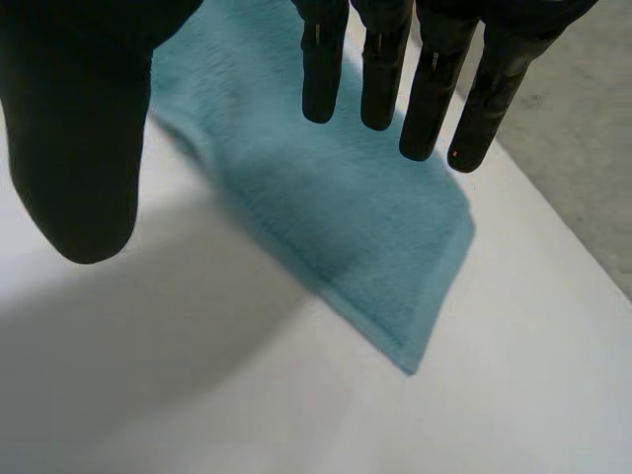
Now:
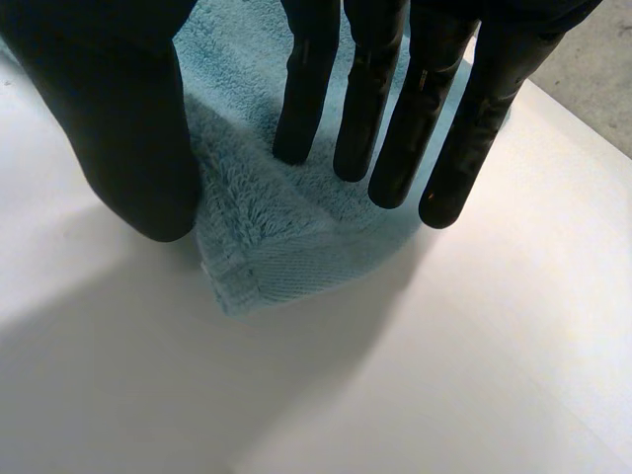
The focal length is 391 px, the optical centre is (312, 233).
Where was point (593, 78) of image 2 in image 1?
[614, 226]
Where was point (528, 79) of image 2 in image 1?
[554, 209]
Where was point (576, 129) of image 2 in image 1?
[590, 277]
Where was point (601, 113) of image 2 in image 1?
[615, 257]
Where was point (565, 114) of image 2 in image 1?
[582, 254]
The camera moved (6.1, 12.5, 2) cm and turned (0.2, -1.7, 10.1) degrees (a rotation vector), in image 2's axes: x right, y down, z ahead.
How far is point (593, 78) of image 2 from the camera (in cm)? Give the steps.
In image 1: (614, 226)
Lens distortion: small
Corrected for the turn = (614, 226) rotated by (-0.2, 1.7, -10.1) degrees = (627, 172)
Parallax in y = 172 - 78 = 94 px
Pixels from centre = 172 - 233 = -61 px
Depth = (focal length * move down - pixels from centre * move ahead) / parallax = (391 * 12.5 - (-61) * 2) / 94 = (4887.5 - (-122)) / 94 = 5009.5 / 94 = 53.3 cm
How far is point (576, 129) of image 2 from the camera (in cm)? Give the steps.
In image 1: (590, 277)
Lens distortion: small
Corrected for the turn = (590, 277) rotated by (-0.2, 1.7, -10.1) degrees = (611, 228)
Parallax in y = 228 - 129 = 99 px
Pixels from centre = 228 - 233 = -5 px
Depth = (focal length * move down - pixels from centre * move ahead) / parallax = (391 * 12.5 - (-5) * 2) / 99 = (4887.5 - (-10)) / 99 = 4897.5 / 99 = 49.5 cm
